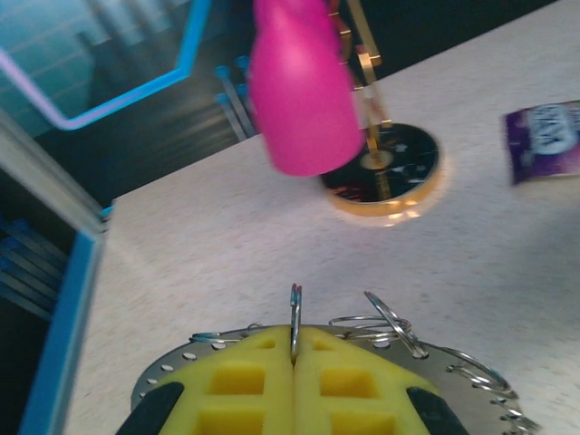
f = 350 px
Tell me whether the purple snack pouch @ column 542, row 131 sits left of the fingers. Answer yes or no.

No

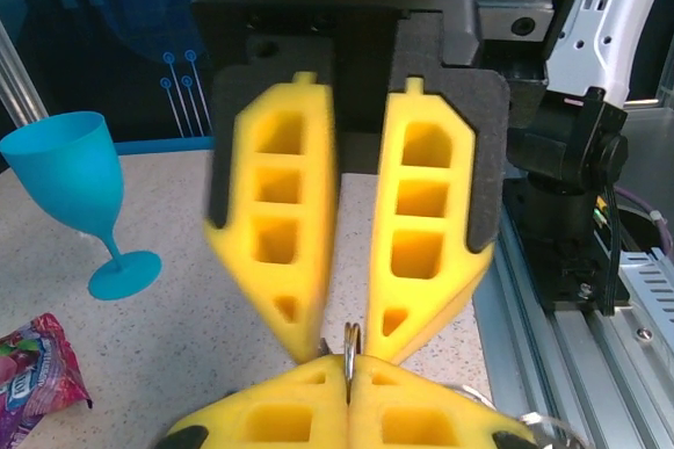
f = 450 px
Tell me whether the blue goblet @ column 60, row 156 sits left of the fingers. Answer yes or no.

Yes

